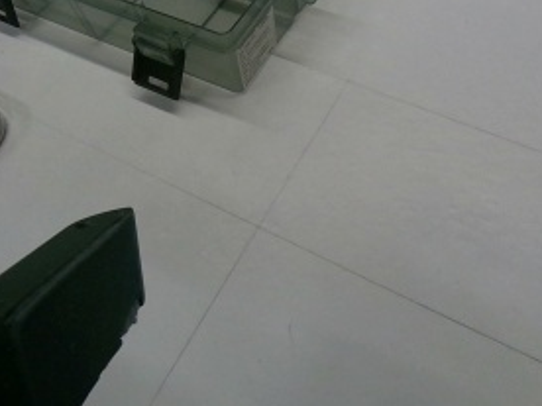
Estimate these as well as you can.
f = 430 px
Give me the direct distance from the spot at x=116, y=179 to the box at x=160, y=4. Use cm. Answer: 8.7
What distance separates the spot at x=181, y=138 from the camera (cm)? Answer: 21.6
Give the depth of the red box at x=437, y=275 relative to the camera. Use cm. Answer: not in frame
